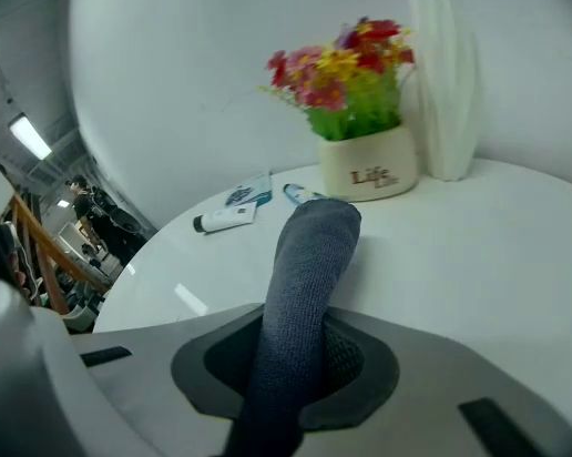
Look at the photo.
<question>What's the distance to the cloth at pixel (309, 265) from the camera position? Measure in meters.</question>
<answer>Measured from the camera, the cloth at pixel (309, 265) is 0.094 meters away.</answer>
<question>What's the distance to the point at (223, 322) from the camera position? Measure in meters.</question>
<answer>Measured from the camera, the point at (223, 322) is 0.076 meters away.</answer>
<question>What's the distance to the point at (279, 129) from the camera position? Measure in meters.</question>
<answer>Measured from the camera, the point at (279, 129) is 0.298 meters away.</answer>
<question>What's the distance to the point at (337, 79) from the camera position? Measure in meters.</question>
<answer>Measured from the camera, the point at (337, 79) is 0.095 meters away.</answer>
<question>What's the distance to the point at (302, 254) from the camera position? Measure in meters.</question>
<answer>Measured from the camera, the point at (302, 254) is 0.098 meters away.</answer>
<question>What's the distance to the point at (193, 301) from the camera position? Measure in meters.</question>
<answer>Measured from the camera, the point at (193, 301) is 0.199 meters away.</answer>
